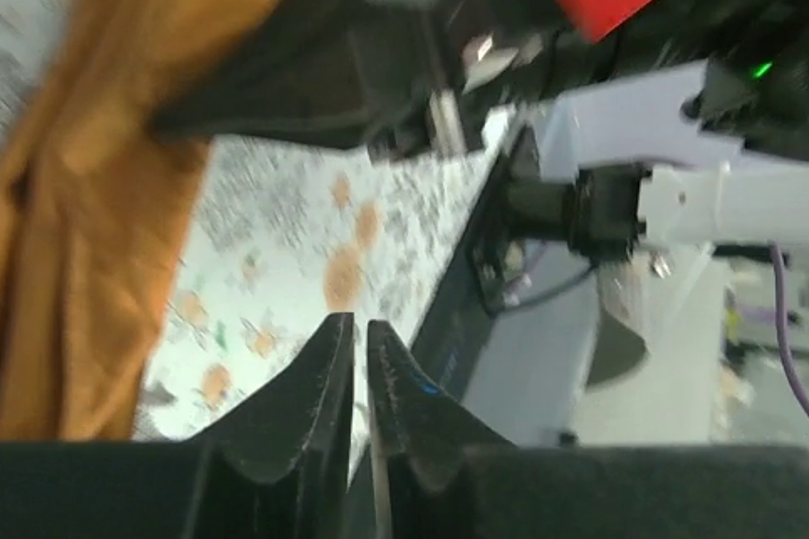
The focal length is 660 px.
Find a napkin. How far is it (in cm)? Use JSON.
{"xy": [93, 162], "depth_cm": 23.0}
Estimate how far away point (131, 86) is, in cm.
23.6
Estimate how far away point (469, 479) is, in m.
0.04
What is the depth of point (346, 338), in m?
0.13
